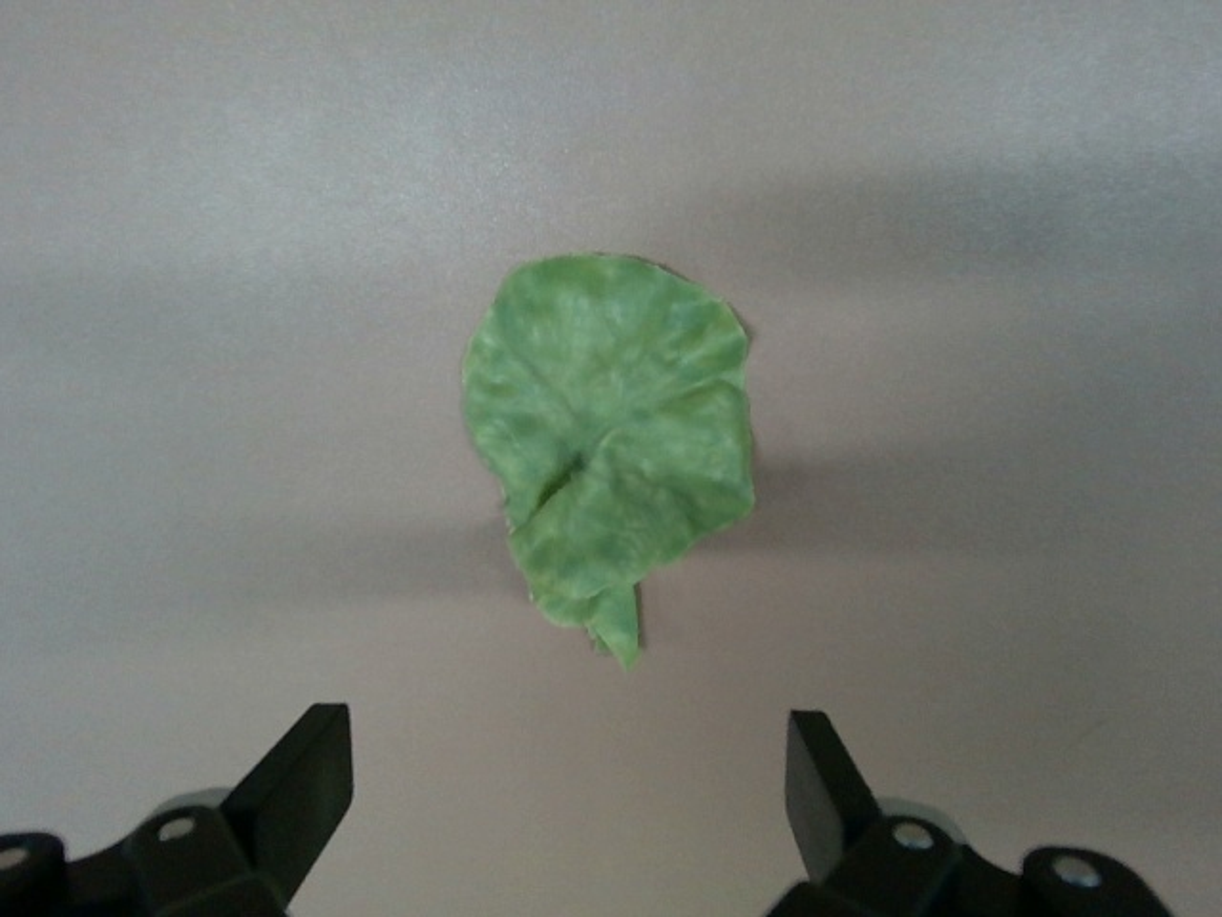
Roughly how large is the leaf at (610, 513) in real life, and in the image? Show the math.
True size ≈ 14.8 cm
Edges: (601, 255), (616, 658)
Size in pixels = sqrt((616 - 601)^2 + (658 - 255)^2) = 403 px
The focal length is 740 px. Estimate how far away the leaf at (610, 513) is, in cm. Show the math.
Depth = focal length * true size / size in pixels = 740 * 14.8 / 403 = 27.2 cm
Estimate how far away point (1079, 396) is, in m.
0.24
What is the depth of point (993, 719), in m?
0.29
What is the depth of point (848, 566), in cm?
27.1
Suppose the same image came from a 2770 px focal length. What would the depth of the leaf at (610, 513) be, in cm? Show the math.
Depth = focal length * true size / size in pixels = 2770 * 14.8 / 403 = 101.7 cm
